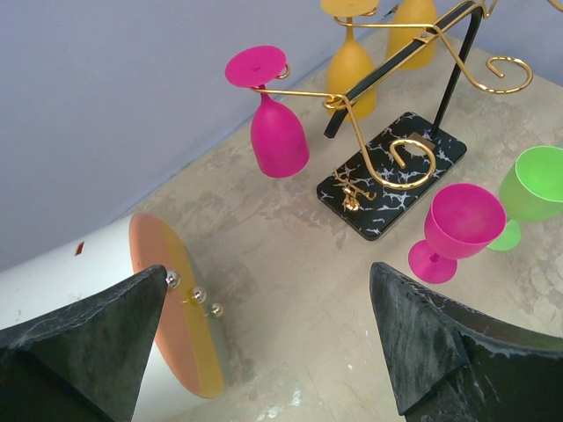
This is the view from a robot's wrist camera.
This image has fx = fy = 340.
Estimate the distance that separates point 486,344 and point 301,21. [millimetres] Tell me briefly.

Close to 764 mm.

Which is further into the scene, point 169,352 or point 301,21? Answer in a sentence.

Point 301,21, it's more distant.

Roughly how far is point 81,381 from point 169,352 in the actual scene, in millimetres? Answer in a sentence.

My estimate is 241 mm.

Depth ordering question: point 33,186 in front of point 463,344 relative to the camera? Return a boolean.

false

